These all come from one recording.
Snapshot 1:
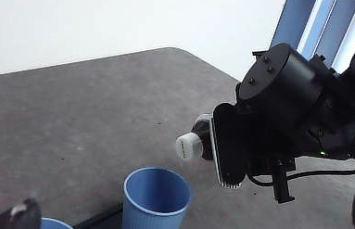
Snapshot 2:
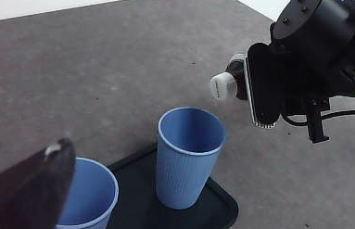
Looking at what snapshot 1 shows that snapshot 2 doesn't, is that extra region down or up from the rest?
Up.
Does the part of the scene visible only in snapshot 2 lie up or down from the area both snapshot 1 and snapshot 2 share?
Down.
